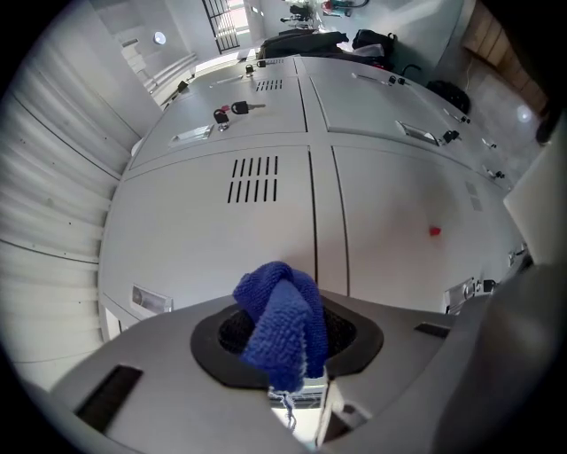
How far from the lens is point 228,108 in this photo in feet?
0.695

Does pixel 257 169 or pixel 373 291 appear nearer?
pixel 373 291

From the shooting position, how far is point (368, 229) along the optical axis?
0.419 ft

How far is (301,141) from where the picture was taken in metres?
0.169

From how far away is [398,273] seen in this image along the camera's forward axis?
0.365ft

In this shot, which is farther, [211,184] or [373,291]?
[211,184]

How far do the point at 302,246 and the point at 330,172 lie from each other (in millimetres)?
95

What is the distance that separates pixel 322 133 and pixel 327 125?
21mm

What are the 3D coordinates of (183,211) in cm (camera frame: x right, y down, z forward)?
(-13.2, -1.8, 15.2)

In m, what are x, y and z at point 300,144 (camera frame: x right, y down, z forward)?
(0.023, -0.111, 0.167)

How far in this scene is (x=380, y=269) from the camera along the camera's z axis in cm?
11.5

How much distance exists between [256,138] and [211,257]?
0.572ft

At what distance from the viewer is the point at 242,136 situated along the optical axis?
0.181 m

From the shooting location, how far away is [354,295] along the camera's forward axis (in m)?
0.111

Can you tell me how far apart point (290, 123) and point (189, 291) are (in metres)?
0.270

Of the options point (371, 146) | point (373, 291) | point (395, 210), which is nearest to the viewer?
point (373, 291)

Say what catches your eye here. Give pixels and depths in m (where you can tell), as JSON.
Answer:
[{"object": "locker doors", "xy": [266, 222], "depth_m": 0.139}, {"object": "bunched blue cloth", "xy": [275, 310]}]

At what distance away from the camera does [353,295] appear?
4.37 inches
